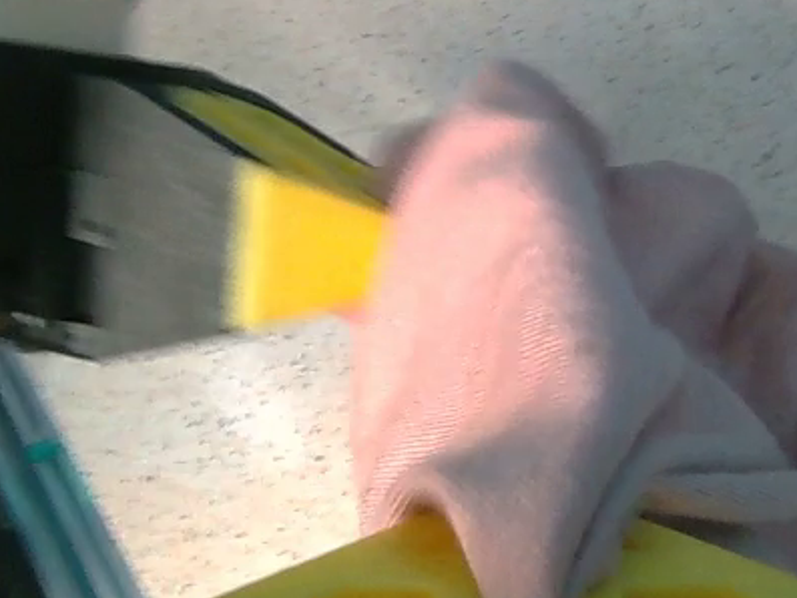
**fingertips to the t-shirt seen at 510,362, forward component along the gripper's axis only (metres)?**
0.007

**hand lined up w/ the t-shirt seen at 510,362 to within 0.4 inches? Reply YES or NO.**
NO

